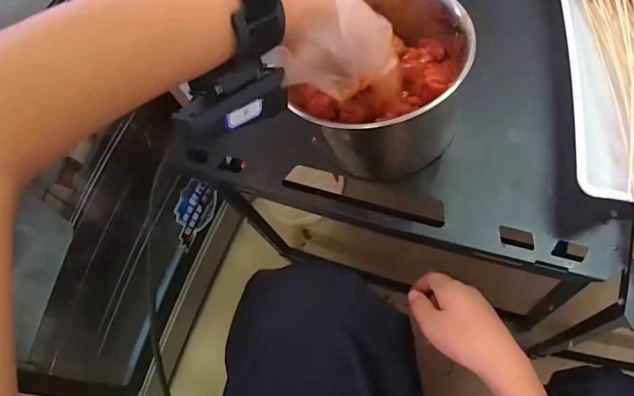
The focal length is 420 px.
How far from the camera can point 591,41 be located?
0.359 metres

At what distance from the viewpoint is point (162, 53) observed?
0.607 ft

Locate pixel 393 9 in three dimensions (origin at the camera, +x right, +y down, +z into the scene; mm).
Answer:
(64, -169, 346)

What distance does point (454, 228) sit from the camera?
13.27 inches

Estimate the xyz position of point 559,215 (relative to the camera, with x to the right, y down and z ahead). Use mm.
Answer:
(202, 16, 314)

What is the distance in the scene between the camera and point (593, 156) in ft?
1.043

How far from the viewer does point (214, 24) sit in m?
0.190

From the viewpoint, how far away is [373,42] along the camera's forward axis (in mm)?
262

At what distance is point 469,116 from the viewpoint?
384mm

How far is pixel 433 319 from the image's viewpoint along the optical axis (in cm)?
33.0

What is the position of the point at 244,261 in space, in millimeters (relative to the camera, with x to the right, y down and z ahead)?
(-148, 126, 834)

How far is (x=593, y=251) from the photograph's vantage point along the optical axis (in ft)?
0.967
